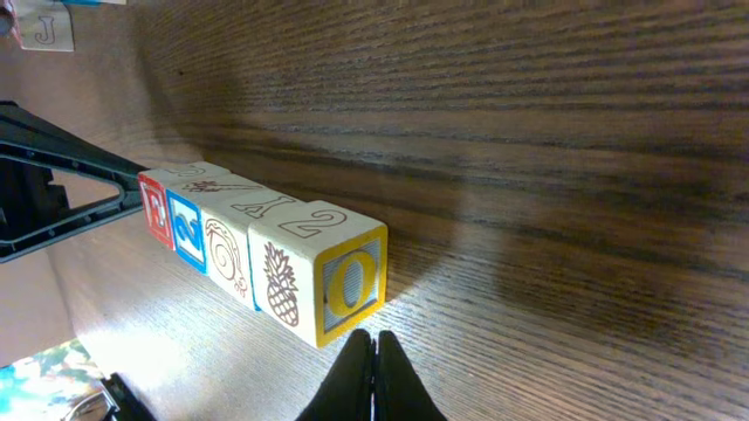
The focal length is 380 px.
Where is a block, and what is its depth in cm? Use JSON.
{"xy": [318, 244], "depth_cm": 9.9}
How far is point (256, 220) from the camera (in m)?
0.116
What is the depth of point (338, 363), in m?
0.074
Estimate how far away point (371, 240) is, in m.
0.111
